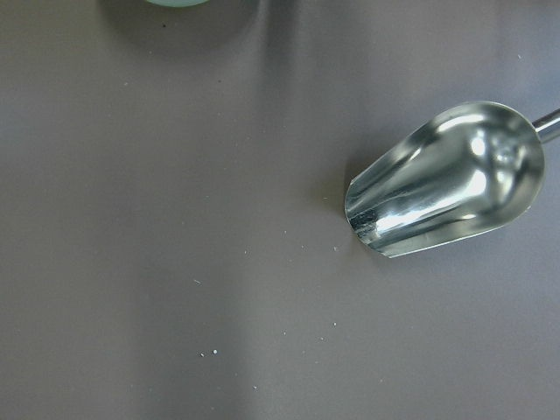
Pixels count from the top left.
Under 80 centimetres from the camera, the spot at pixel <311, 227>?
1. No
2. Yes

2.

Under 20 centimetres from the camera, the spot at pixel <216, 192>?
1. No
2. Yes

1.

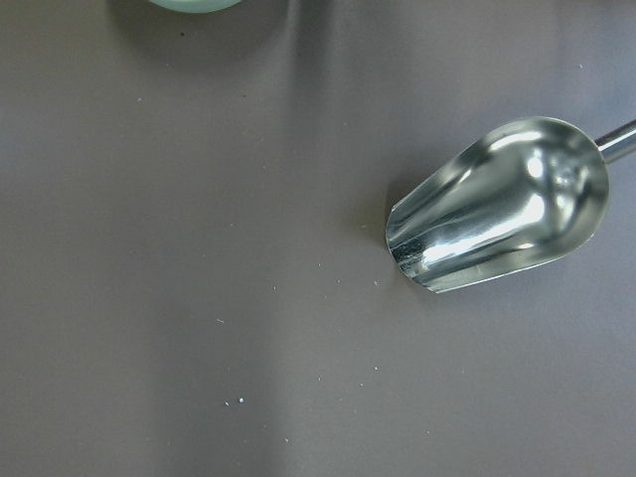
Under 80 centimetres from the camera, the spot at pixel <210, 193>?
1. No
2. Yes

2.

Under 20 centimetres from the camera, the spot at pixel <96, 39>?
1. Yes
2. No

2.

